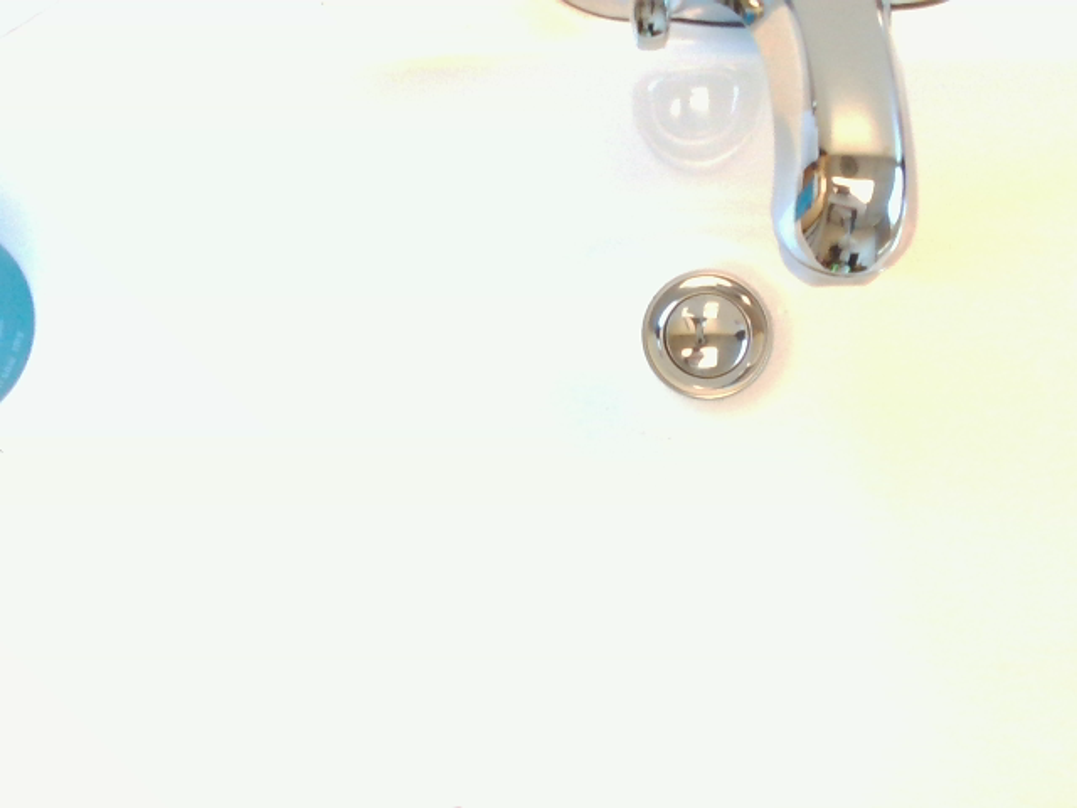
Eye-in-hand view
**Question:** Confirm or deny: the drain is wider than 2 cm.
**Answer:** yes

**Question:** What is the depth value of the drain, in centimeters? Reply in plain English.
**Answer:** It's 39 cm away.

